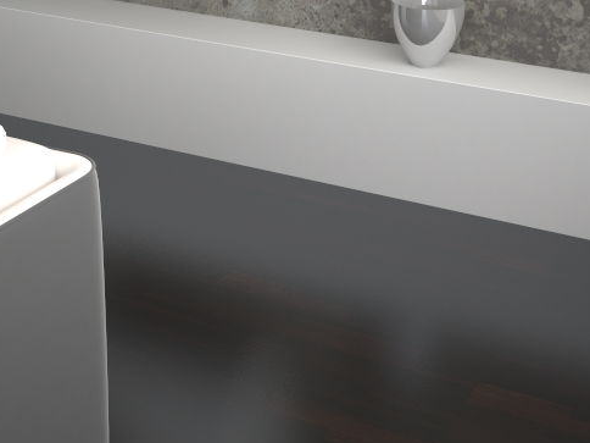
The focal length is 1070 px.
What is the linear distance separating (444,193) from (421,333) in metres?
0.70

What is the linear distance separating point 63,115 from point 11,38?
32cm

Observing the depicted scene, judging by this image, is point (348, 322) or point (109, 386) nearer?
point (109, 386)

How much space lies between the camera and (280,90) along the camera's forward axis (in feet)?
10.6

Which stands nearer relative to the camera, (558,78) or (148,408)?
(148,408)

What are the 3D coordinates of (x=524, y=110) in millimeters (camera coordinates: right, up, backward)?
(630, 301, -2907)

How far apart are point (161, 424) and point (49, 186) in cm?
76

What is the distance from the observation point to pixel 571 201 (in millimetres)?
2950

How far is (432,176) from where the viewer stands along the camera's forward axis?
10.2ft

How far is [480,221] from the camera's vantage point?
10.1ft

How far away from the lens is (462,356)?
2.44m

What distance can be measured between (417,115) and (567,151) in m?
0.44

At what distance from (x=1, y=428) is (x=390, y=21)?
6.77 feet

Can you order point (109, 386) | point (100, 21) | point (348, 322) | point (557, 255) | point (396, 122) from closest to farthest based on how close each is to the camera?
point (109, 386)
point (348, 322)
point (557, 255)
point (396, 122)
point (100, 21)

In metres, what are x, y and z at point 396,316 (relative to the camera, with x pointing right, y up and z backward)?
(0.24, -0.22, -2.59)

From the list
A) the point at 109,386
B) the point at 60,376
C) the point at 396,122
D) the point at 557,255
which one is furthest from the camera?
the point at 396,122

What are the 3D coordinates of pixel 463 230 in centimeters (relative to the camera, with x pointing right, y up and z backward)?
(47, -2, -301)

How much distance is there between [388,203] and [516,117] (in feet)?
1.55

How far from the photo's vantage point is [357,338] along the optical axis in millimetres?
2500

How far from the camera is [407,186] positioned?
3167 mm

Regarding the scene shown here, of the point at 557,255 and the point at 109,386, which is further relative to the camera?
the point at 557,255

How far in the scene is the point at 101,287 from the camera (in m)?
1.75

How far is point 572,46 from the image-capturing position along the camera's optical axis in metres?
3.06
